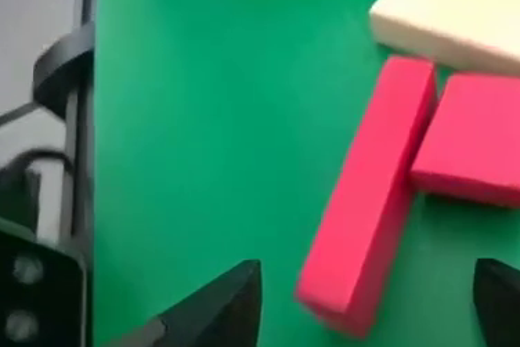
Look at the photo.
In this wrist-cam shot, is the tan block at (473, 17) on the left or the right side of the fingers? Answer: The tan block at (473, 17) lies to the gripper's right.
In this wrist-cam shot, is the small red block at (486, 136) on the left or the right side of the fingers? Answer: The small red block at (486, 136) lies to the gripper's right.
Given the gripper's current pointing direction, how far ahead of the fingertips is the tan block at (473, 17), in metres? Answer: Along the tool axis, the tan block at (473, 17) sits beyond the tool tip by 0.062 metres.
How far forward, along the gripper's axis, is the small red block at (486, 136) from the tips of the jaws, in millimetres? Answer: Projected onto the approach axis, the distance from the fingertips to the small red block at (486, 136) comes to 20 millimetres.
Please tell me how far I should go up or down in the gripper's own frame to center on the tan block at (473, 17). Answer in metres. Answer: The gripper's vertical error to the tan block at (473, 17), expressed in its own frame, is 0.061 metres up.
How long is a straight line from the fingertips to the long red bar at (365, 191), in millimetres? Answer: The gap from the gripper tips to the long red bar at (365, 191) is around 22 millimetres.
